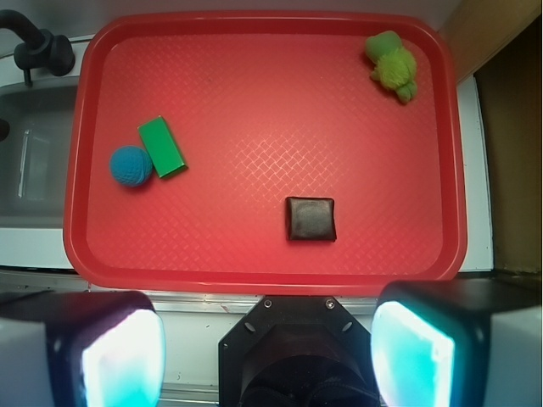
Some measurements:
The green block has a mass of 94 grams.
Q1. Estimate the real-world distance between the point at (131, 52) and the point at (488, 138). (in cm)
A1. 43.8 cm.

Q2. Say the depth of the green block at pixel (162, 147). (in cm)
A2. 30.0 cm.

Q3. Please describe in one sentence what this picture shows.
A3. A red tray beside a sink holds a green block, a blue textured ball, a dark square object and a fuzzy green toy, with parts of a gripper visible at the bottom of the view.

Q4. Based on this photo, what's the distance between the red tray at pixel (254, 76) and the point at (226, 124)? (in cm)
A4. 6.5 cm.

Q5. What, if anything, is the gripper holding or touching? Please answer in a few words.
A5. Nothing that can be seen.

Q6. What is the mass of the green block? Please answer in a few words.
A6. 94 grams.

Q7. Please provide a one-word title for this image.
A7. Tray

